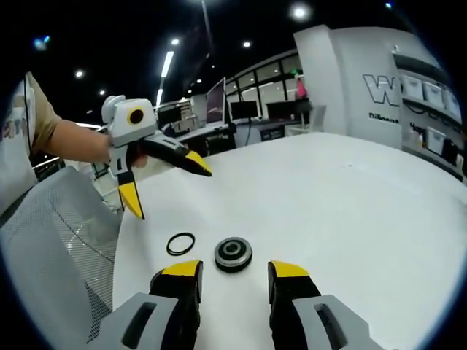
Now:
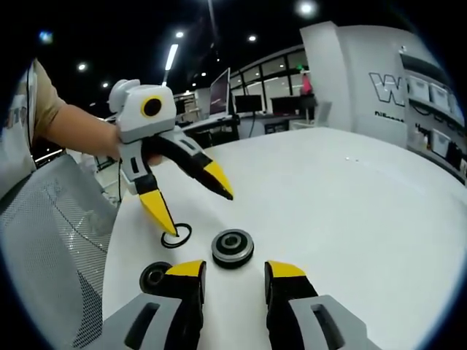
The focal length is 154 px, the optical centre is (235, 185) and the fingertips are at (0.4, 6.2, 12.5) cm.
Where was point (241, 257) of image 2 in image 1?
[240, 262]
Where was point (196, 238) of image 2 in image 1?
[199, 246]
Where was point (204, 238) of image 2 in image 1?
[207, 246]
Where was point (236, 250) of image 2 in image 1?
[236, 256]
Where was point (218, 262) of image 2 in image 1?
[220, 266]
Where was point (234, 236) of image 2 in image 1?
[234, 244]
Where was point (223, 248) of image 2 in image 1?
[225, 254]
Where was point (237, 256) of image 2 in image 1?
[237, 261]
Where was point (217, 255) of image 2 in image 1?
[219, 261]
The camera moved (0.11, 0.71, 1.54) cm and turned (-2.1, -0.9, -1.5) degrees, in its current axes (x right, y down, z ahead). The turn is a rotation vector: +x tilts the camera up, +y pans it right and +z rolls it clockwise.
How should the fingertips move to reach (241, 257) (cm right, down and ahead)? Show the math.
Same point in image 1: (240, 262)
Lens distortion: small
Without the rotation = (240, 262) rotated by (2.1, 0.9, 1.5) degrees = (240, 255)
Parallax in y = 255 - 257 = -2 px, too small to triangulate
Depth by eye ≈ 13.1 cm
Right of the camera ≈ 0.5 cm
Down from the camera ≈ 6.6 cm
From the fingertips = (right, down, depth) - fingertips = (0.5, 6.6, 13.1) - (0.4, 6.2, 12.5) = (0.1, 0.4, 0.6) cm
Would closing now pinch that exact spot? maybe
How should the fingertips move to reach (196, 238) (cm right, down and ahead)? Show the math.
Same point in image 1: (199, 246)
Lens distortion: small
Without the rotation = (199, 246) rotated by (2.1, 0.9, 1.5) degrees = (201, 238)
Parallax in x = 201 - 196 = 5 px, too small to triangulate
Depth by eye ≈ 18.2 cm
Right of the camera ≈ -4.9 cm
Down from the camera ≈ 6.8 cm
From the fingertips = (right, down, depth) - fingertips = (-4.9, 6.8, 18.2) - (0.4, 6.2, 12.5) = (-5.3, 0.6, 5.7) cm
Would closing now pinch that exact spot? no
